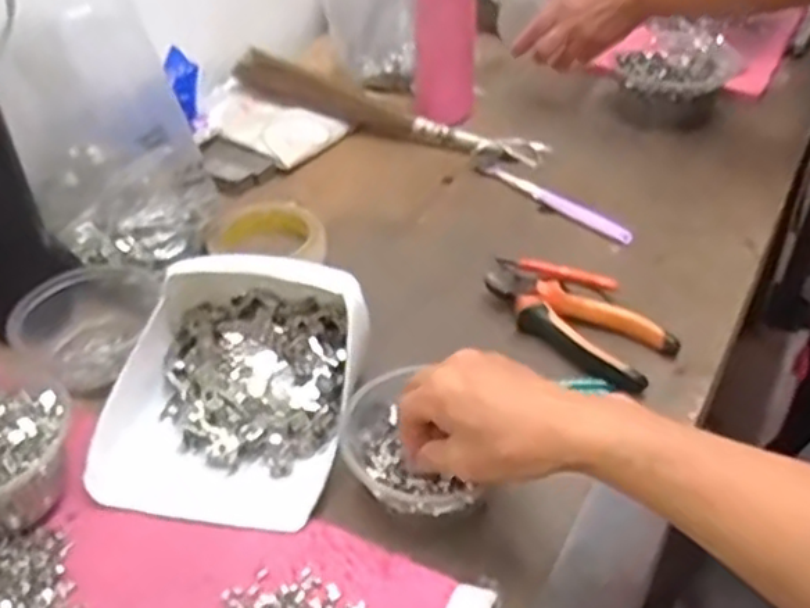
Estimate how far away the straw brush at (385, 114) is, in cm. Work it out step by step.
Edge pixels: (235, 64), (538, 164)
True span across the view ≈ 33.4 cm
Apparent span = √((538 − 235)² + (164 − 64)²) = 319 px
Focal length ≈ 850 px
Distance = focal length × true span ÷ apparent span = 850 × 33.4 ÷ 319 = 89.0 cm
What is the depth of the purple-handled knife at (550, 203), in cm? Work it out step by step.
Edge pixels: (487, 167), (632, 240)
True span across the view ≈ 15.0 cm
Apparent span = √((632 − 487)² + (240 − 167)²) = 162 px
Distance = focal length × true span ÷ apparent span = 850 × 15.0 ÷ 162 = 78.7 cm
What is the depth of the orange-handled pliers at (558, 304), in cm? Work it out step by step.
Edge pixels: (484, 277), (648, 384)
True span across the view ≈ 14.8 cm
Apparent span = √((648 − 484)² + (384 − 277)²) = 196 px
Distance = focal length × true span ÷ apparent span = 850 × 14.8 ÷ 196 = 64.2 cm
